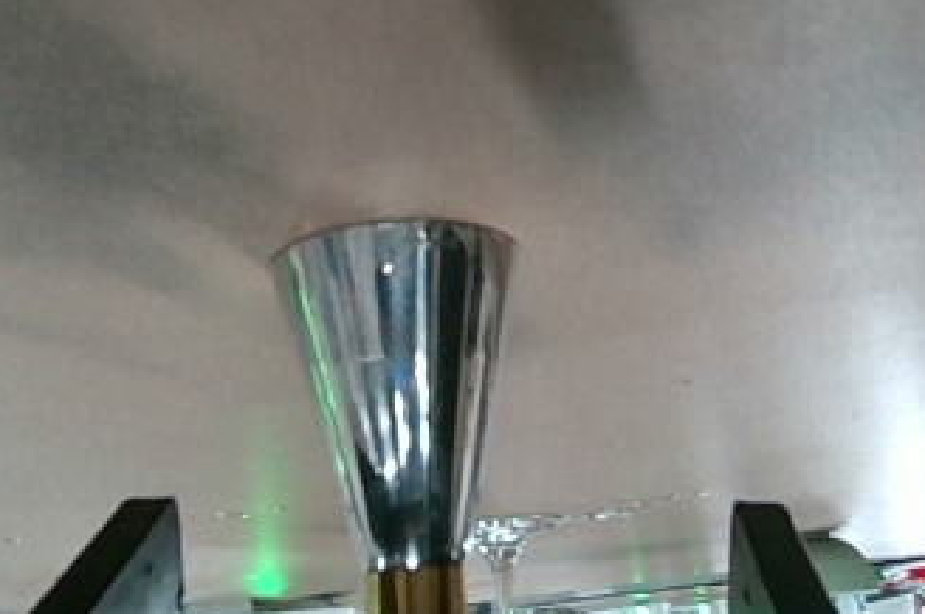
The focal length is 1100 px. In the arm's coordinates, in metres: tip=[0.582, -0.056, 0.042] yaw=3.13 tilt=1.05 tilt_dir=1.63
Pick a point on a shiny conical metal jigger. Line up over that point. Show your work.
Shiny conical metal jigger: pixel (390, 297)
Spot straight below the gripper: (453, 579)
Offset right in the image ≈ -0.004 m
Offset up in the image ≈ 0.015 m
Image right, in the arm's axes = (cos(yaw), sin(yaw)) = (cos(3.13), sin(3.13)) = (-1.000, 0.012)
Image up, in the arm's axes = (-sin(yaw), cos(yaw)) = (-0.012, -1.000)
Move = offset right × image right + offset up × image up = -0.004 × (-1.000, 0.012) + 0.015 × (-0.012, -1.000) = (0.004, -0.015) m
New position = tip + move = (0.582, -0.056) + (0.004, -0.015) = (0.586, -0.071) m
Distance to move = √(0.004² + (-0.015)²) = 0.016 m
Lined up already (within 0.02 m)? 0.016 < 0.02, so yes
